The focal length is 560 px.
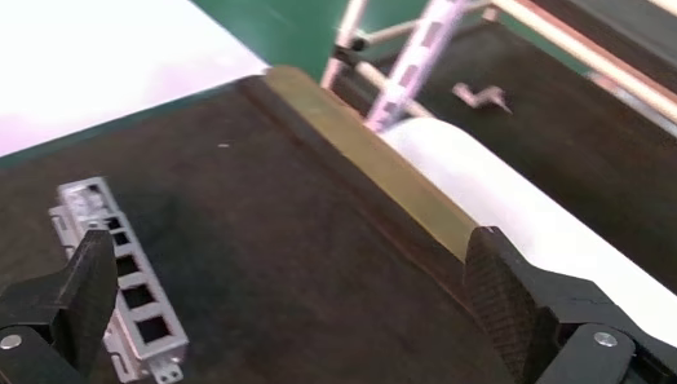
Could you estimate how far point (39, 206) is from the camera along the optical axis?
0.314 metres

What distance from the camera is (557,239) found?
0.527 meters

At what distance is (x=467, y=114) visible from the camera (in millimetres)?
1298

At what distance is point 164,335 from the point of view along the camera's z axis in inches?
11.05

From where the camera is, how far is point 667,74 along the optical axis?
84.9 cm

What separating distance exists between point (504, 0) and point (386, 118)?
473 millimetres

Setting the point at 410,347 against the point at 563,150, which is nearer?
the point at 410,347

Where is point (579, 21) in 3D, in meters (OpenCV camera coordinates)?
(0.352, -0.252, 0.904)

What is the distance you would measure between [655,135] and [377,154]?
50.55 inches

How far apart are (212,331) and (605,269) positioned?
36.8 cm

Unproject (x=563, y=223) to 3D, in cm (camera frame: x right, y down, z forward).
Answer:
(20.2, 2.9, 54.4)

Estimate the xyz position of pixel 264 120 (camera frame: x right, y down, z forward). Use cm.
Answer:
(-6.0, -5.6, 44.2)

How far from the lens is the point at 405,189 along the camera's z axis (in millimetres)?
432

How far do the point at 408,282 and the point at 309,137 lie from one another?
0.136 m

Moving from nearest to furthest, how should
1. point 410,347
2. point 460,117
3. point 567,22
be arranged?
point 410,347 < point 567,22 < point 460,117

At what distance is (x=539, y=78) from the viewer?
1.502 meters

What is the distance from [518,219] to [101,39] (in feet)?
1.591

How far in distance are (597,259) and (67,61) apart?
0.557 meters

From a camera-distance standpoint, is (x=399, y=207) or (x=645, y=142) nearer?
(x=399, y=207)

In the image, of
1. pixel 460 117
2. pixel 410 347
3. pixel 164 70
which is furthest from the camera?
pixel 460 117

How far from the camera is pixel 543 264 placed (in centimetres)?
49.9

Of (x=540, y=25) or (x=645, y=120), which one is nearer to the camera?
(x=540, y=25)

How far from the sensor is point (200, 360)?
0.294m
